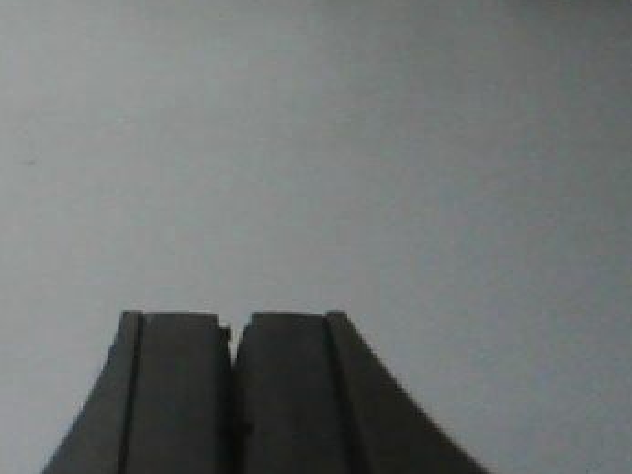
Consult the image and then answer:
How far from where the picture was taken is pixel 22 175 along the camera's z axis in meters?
2.003

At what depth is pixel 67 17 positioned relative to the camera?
2954mm

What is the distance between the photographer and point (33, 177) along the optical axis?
6.576ft

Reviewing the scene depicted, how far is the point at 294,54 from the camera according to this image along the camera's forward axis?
2.701 meters

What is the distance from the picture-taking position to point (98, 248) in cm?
175.9

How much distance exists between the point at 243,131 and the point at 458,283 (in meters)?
0.762

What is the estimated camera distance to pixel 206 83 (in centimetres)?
248.1

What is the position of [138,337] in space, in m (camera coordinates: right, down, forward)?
(-0.026, 0.015, 0.137)

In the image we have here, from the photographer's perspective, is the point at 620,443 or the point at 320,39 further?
the point at 320,39

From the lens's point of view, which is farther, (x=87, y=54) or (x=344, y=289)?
(x=87, y=54)

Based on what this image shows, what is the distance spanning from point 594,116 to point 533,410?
1.124 metres

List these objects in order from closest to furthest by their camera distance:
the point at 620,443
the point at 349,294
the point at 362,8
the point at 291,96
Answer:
the point at 620,443 < the point at 349,294 < the point at 291,96 < the point at 362,8

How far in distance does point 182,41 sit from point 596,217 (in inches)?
55.68

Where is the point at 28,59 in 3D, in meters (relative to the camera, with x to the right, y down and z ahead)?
(-0.852, -0.525, 2.622)

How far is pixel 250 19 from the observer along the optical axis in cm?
295.9

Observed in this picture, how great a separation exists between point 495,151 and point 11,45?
1.515 meters

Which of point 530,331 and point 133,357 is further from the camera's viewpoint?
point 530,331

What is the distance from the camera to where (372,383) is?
0.122 meters

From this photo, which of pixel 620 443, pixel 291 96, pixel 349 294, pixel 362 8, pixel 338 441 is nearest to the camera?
pixel 338 441

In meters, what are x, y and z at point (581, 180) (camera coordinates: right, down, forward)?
(0.575, -0.127, 2.061)

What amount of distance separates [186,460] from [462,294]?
1593 millimetres

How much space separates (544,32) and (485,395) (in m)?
1.734

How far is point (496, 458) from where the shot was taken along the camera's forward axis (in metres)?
1.352
